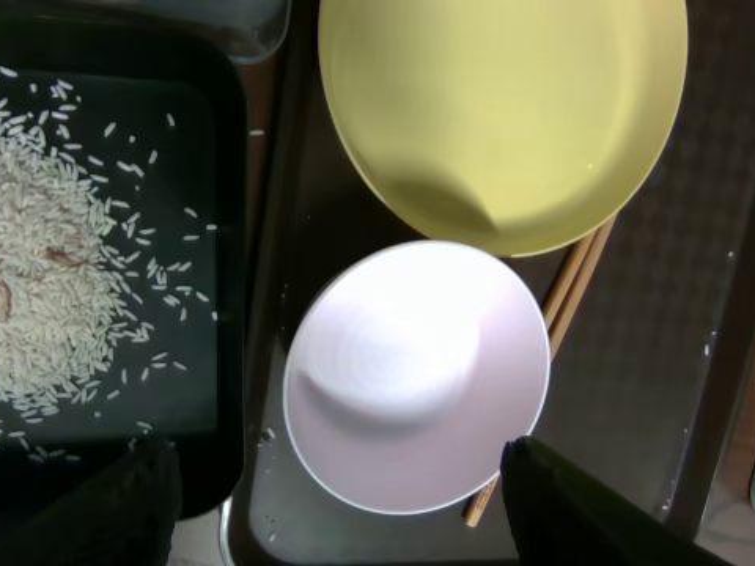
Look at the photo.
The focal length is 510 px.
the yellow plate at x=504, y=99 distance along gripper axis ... 194 mm.
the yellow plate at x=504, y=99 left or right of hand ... Right.
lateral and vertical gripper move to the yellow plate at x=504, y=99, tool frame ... 81 mm right; 43 mm up.
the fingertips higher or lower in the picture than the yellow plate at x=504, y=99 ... Lower.
